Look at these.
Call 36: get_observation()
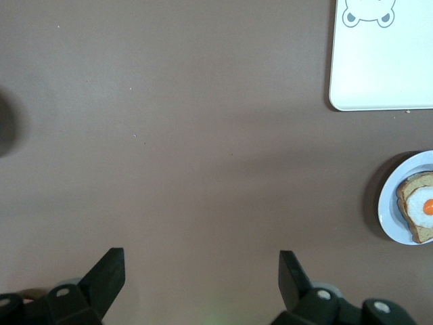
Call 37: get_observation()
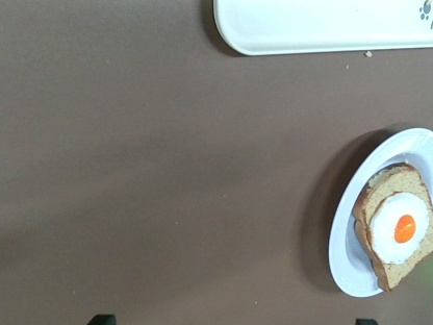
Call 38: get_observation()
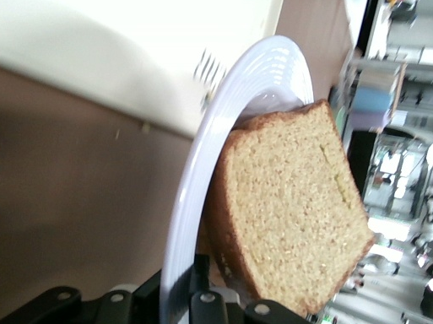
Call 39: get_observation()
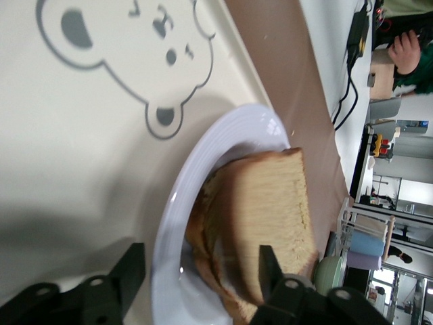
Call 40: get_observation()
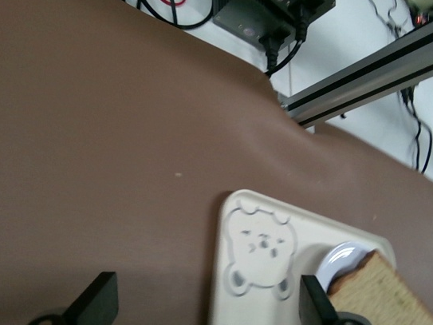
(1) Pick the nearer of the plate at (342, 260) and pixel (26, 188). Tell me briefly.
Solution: Going with pixel (26, 188).
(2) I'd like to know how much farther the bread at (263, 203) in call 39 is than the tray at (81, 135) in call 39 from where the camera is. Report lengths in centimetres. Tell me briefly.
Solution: Approximately 7.5 centimetres.
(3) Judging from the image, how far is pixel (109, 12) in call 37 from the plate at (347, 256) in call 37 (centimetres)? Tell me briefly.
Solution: I'd say 34.7 centimetres.
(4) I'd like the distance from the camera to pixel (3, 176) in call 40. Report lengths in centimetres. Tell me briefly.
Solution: Around 22.1 centimetres.
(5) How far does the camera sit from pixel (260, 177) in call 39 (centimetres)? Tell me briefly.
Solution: The depth is 20.8 centimetres.
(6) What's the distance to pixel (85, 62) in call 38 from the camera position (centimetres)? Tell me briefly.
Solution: Maybe 19.8 centimetres.
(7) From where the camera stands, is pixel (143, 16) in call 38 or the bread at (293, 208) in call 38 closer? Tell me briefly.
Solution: The bread at (293, 208) in call 38, I think.
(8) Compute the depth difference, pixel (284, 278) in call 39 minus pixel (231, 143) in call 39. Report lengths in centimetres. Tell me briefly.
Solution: Around -7.8 centimetres, I think.
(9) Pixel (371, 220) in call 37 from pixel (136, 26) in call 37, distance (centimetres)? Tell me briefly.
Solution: Just about 32.5 centimetres.
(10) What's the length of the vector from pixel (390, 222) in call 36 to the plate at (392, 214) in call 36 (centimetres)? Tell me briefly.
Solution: About 2.0 centimetres apart.
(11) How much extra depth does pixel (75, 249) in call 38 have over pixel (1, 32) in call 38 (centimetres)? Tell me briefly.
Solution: About 7.5 centimetres further away.
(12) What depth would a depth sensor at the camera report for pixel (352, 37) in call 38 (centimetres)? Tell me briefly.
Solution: Maybe 116.7 centimetres.
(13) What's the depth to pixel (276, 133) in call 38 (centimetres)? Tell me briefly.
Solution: It's about 18.9 centimetres away.
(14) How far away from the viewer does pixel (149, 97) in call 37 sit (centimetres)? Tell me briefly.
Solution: 31.3 centimetres.
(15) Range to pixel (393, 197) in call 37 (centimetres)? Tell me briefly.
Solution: Around 45.6 centimetres.
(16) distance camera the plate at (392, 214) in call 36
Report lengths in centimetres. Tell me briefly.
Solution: Close to 58.2 centimetres.
